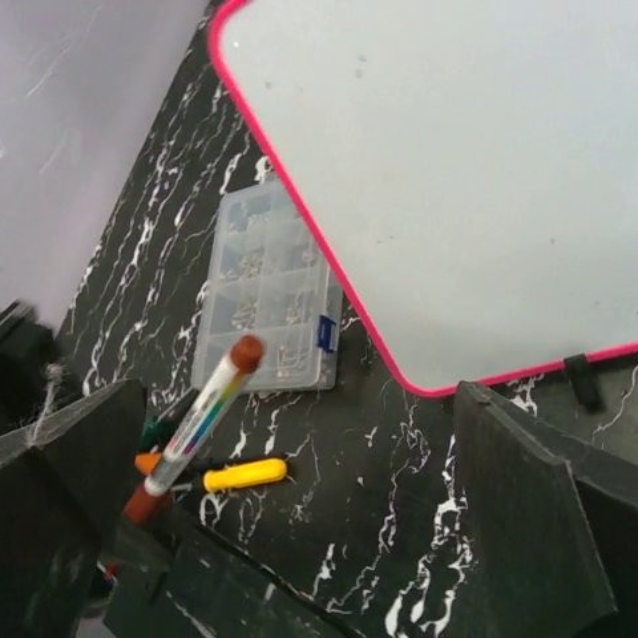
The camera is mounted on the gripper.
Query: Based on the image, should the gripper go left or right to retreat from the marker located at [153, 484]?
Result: right
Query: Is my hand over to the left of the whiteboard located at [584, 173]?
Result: yes
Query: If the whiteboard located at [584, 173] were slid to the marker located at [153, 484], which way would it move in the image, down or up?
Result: down
